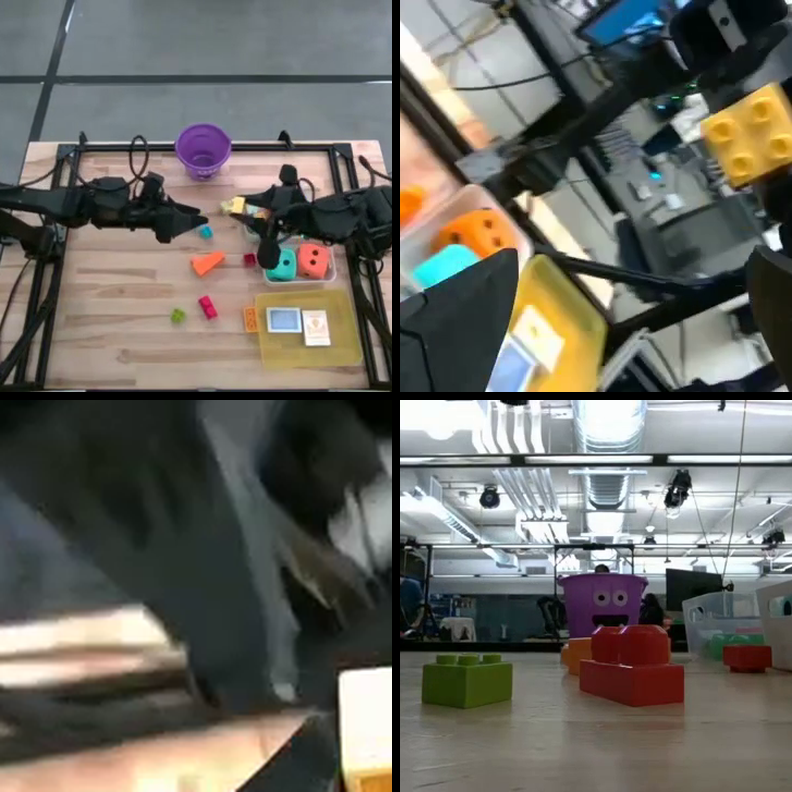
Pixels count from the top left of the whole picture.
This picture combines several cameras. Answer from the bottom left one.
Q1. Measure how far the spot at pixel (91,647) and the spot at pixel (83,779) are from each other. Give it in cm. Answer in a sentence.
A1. The actual distance between the spot at pixel (91,647) and the spot at pixel (83,779) is close to 15.9 centimeters.

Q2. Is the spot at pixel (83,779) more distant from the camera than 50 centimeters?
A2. yes

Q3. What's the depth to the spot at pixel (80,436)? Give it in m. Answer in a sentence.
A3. The spot at pixel (80,436) is at a depth of 0.184 meters.

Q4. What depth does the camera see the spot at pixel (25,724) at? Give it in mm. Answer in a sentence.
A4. The spot at pixel (25,724) appears at a camera distance of 689 millimeters.

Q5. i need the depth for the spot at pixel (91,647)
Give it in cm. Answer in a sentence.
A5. The spot at pixel (91,647) has a depth from the camera of 81.7 centimeters.

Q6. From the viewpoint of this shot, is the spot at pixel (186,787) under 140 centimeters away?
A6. yes

